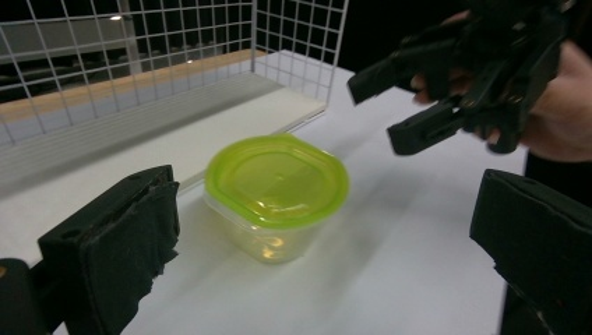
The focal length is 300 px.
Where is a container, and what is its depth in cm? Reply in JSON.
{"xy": [275, 203], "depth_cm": 21.1}
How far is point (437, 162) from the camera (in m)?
0.385
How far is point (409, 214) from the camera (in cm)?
30.3
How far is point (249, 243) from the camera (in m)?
0.235
